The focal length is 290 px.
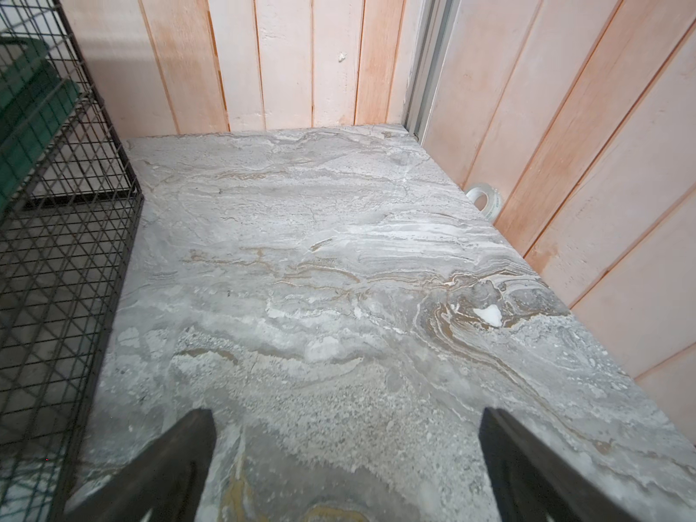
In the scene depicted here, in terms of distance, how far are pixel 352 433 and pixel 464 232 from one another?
214 mm

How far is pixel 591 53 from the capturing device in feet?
0.789

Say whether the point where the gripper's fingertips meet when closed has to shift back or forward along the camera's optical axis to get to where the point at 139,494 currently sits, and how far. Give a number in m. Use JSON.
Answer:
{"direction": "back", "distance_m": 0.032}

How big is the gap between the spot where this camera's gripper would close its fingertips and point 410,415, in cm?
9.5

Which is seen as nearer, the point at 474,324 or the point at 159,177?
the point at 474,324

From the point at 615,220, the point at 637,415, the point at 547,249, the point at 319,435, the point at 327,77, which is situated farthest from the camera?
the point at 327,77

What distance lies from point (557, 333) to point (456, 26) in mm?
363

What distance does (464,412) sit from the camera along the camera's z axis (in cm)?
18.0

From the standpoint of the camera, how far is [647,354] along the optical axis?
0.782 ft

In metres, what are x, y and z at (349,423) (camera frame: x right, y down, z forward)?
(0.001, 0.087, 0.169)

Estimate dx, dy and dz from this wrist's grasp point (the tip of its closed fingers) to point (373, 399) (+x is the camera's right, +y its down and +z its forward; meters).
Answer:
(0.014, 0.029, 0.084)

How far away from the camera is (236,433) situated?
161mm

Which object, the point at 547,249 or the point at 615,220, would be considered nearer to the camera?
the point at 615,220

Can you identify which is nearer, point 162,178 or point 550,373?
point 550,373

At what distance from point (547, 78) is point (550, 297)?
0.197 m

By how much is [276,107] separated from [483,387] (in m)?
0.408

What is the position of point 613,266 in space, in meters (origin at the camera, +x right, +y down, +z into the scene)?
(0.231, 0.004, 0.251)

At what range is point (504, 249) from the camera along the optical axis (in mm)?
288

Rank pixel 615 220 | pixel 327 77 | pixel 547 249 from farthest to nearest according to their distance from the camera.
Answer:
pixel 327 77 > pixel 547 249 > pixel 615 220

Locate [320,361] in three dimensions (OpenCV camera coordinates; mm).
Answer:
(-18, 61, 193)

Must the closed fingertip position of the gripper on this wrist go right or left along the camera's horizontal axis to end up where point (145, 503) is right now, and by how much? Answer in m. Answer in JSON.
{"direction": "left", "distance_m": 0.046}

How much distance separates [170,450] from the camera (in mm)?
75

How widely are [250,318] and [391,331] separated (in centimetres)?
10.2

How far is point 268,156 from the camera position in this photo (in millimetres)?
354

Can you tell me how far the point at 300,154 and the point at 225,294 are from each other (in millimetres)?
210

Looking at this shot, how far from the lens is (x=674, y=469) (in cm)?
17.1

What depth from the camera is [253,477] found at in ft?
0.488
